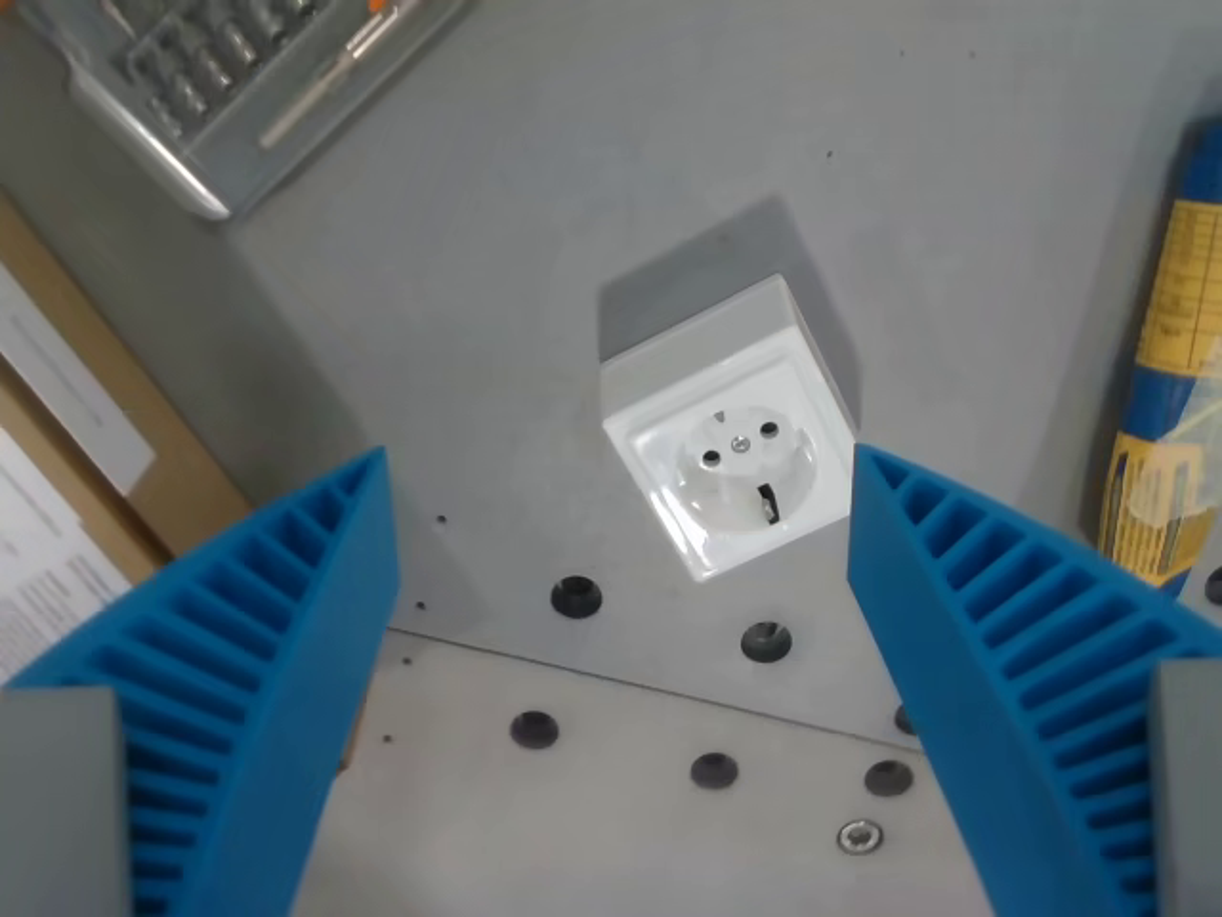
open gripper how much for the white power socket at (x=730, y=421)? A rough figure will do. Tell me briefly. Around 6 centimetres, I'd say.
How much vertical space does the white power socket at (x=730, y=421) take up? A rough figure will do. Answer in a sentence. Its top is 5 centimetres up.
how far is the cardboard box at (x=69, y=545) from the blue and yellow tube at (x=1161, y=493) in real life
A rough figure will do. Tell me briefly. Around 32 centimetres, point to point.
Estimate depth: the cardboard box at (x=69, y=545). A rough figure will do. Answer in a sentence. I'd say 33 centimetres.
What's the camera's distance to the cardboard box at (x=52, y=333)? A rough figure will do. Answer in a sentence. The camera is 33 centimetres from the cardboard box at (x=52, y=333).
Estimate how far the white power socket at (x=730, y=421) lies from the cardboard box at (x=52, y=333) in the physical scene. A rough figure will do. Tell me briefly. Close to 20 centimetres.
